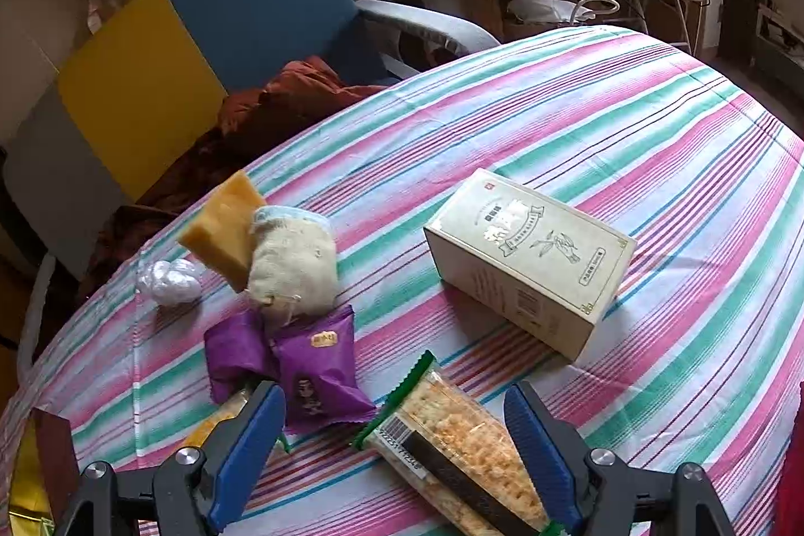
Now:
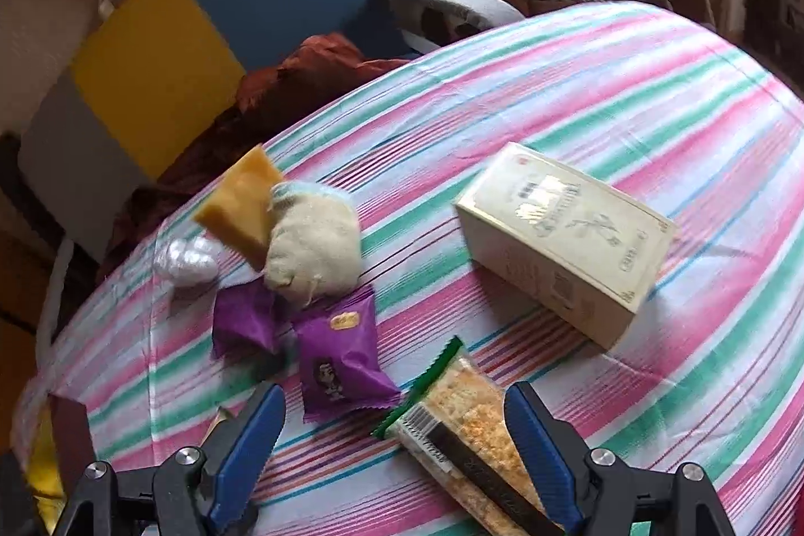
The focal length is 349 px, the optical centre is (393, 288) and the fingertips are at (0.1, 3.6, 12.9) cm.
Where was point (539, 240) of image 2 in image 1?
[503, 259]
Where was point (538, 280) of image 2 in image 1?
[503, 297]
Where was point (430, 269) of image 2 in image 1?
[402, 290]
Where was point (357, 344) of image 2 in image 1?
[335, 361]
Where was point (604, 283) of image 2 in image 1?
[564, 297]
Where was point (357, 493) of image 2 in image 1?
[338, 503]
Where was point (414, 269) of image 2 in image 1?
[387, 290]
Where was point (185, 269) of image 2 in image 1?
[169, 289]
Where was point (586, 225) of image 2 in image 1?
[547, 244]
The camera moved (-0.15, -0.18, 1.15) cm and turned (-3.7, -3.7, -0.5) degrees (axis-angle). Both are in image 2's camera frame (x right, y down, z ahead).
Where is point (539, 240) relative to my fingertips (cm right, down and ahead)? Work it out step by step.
Same point in image 1: (503, 259)
Lens distortion: small
Corrected for the turn = (503, 259) rotated by (3.7, 3.7, 0.5) degrees = (530, 236)
Disparity in x = 530 − 539 = -9 px, too small to triangulate
Estimated depth ≈ 13.4 cm
Right of the camera ≈ 6.0 cm
Down from the camera ≈ -2.0 cm
Offset = (right, down, depth) − fingertips = (6.0, -2.0, 13.4) − (0.1, 3.6, 12.9) = (5.9, -5.6, 0.5) cm
Would the fingertips close on that exact spot? no
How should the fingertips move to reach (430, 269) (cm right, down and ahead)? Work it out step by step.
Same point in image 1: (402, 290)
Lens distortion: small
Corrected for the turn = (402, 290) rotated by (3.7, 3.7, 0.5) degrees = (425, 268)
Disparity in x = 425 − 430 = -5 px, too small to triangulate
Estimated depth ≈ 20.5 cm
Right of the camera = (x − centre x) × depth ÷ focal length = (430 − 393) × 20.5 ÷ 349 = 2.2 cm
Down from the camera = (y − centre y) × depth ÷ focal length = (269 − 288) × 20.5 ÷ 349 = -1.1 cm
Offset = (right, down, depth) − fingertips = (2.2, -1.1, 20.5) − (0.1, 3.6, 12.9) = (2.1, -4.7, 7.6) cm
Would the fingertips close on that exact spot? no
